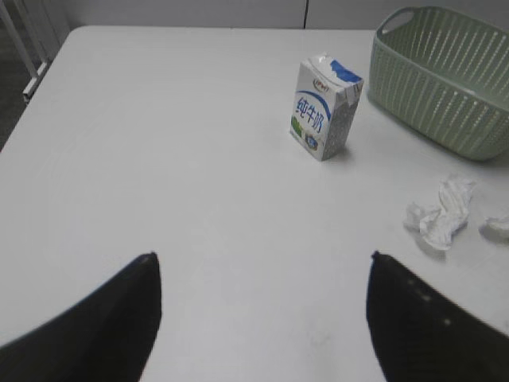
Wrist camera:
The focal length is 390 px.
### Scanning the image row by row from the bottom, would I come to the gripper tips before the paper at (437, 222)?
Yes.

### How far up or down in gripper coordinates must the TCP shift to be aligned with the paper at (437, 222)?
11.3 cm down.

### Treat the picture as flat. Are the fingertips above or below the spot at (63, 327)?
Above.

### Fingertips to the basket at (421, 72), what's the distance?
41.3 cm.

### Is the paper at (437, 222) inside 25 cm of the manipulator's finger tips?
No.

